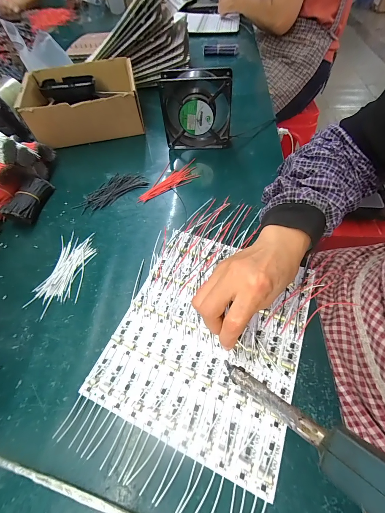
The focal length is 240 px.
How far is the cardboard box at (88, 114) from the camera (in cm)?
52.2
